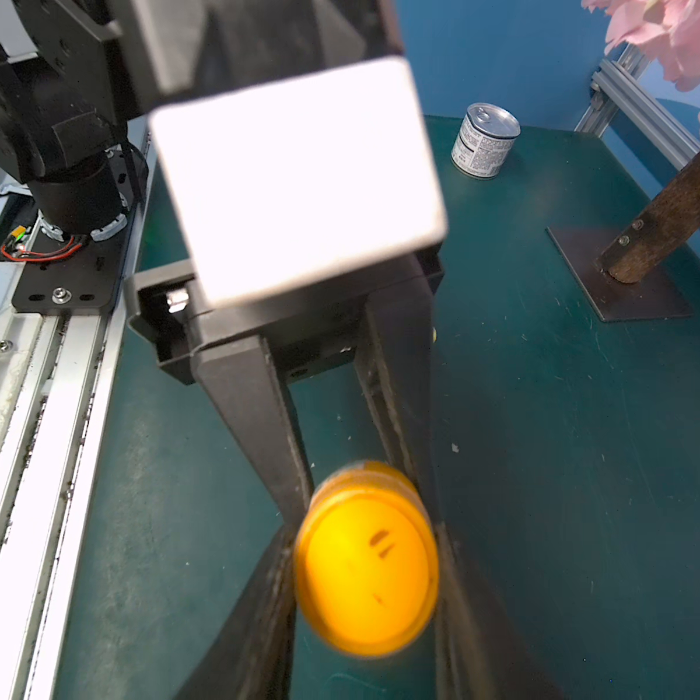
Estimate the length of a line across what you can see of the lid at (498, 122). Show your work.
Actual size ≈ 7.6 cm
Edge pixels: (467, 111), (520, 131)
Apparent size = √((520 - 467)² + (131 - 111)²) = 57 px
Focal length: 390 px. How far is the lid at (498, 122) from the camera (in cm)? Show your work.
Distance from the camera = focal length × actual size / apparent size = 390 × 7.6 / 57 = 52.0 cm
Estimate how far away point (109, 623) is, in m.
0.225
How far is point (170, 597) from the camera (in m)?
0.237
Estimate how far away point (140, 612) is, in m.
0.230
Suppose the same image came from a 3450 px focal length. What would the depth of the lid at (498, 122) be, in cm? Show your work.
Distance from the camera = focal length × actual size / apparent size = 3450 × 7.6 / 57 = 460.0 cm
